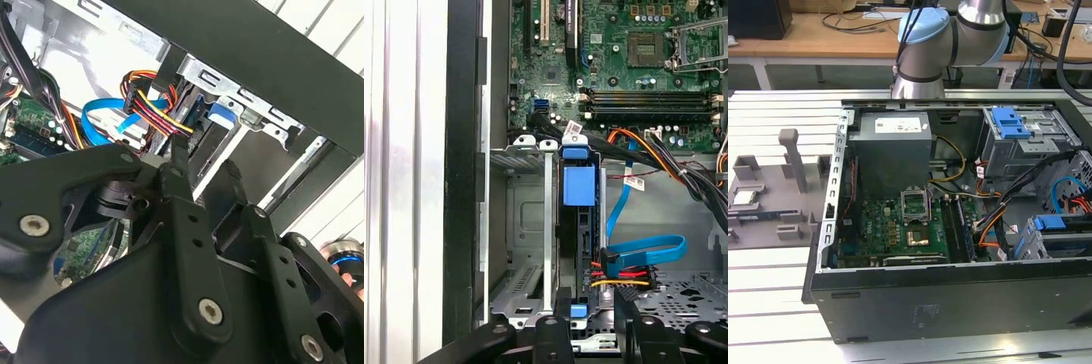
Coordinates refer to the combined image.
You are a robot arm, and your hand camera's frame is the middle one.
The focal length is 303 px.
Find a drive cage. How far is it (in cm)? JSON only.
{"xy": [579, 219], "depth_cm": 20.9}
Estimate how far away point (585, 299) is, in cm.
20.7
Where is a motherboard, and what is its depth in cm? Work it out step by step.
Pixel: (637, 67)
Edge pixels: (510, 72), (720, 75)
Apparent size = sqrt((720 - 510)^2 + (75 - 72)^2) = 210 px
True size: about 24.3 cm
Depth = focal length * true size / apparent size = 303 * 24.3 / 210 = 35.1 cm
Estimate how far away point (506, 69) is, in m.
0.337
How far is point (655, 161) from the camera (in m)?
0.297
